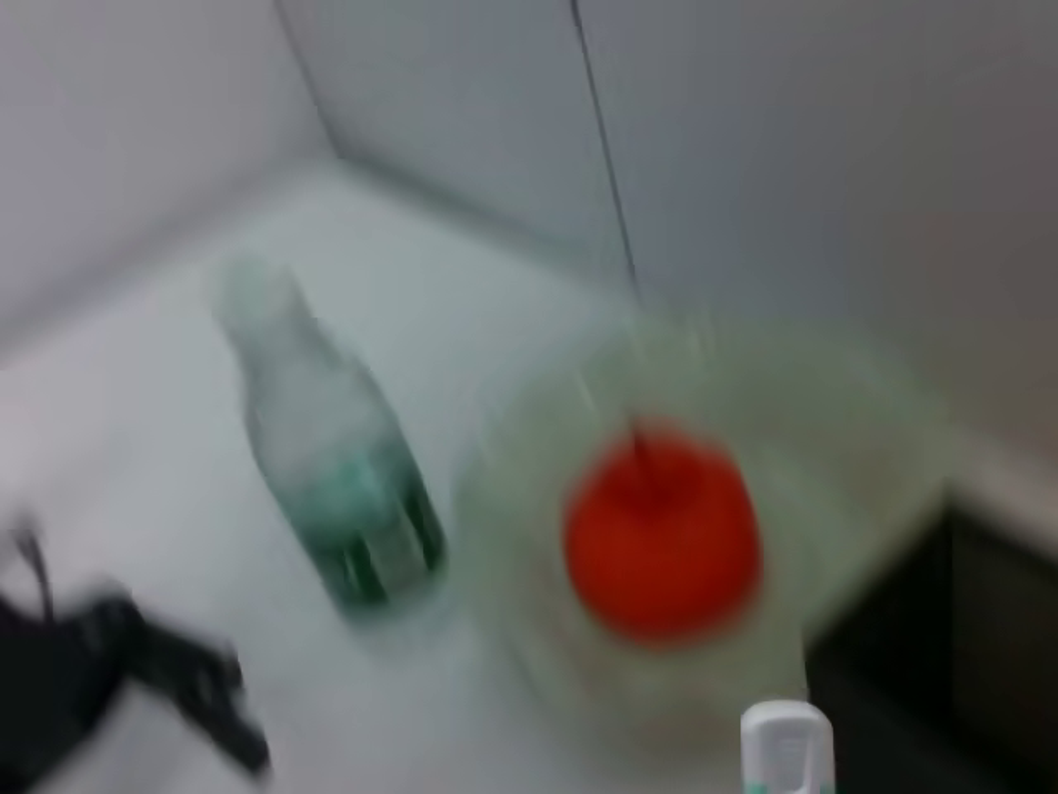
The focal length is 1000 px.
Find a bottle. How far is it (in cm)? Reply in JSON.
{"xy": [333, 454], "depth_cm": 39.9}
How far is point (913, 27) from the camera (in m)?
0.361
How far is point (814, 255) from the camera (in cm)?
47.0
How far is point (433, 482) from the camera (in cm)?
55.1
